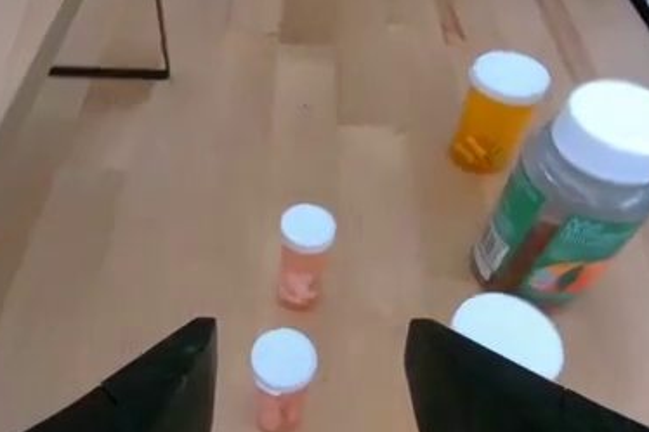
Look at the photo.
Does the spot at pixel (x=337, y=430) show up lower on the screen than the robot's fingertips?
yes
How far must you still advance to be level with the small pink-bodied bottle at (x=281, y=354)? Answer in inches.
around 4.3 inches
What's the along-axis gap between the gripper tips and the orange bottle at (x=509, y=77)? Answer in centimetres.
around 27.0 centimetres
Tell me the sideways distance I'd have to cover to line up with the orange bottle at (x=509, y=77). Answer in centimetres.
14.5 centimetres to the right
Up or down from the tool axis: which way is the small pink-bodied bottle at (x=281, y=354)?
down
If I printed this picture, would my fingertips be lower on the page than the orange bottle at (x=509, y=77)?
yes
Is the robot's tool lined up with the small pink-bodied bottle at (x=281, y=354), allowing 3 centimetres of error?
no
